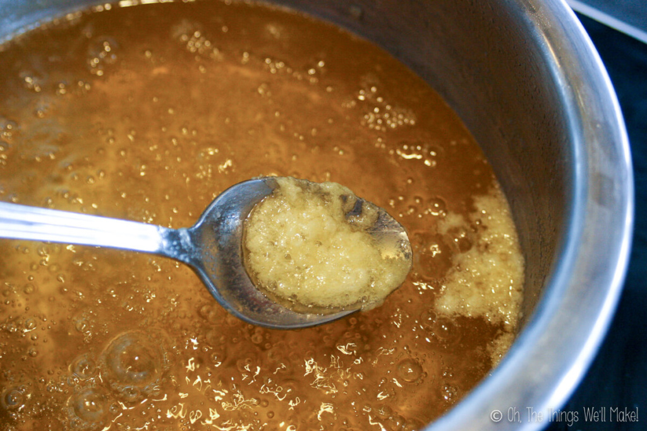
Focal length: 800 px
What's the distance from my viewpoint to the spot at column 8, row 365 (centimetres)?
=> 24.4 cm.
What's the distance from my viewpoint to the bubble on liquid surface @ column 133, row 360 (centimetres)?
=> 24.3 cm.
What's the distance from my viewpoint to the spot at column 78, row 105 (centimetres)?
=> 28.7 cm.
What's the distance from my viewpoint to the spot at column 444, row 276 (centimetres)?
=> 26.1 cm.
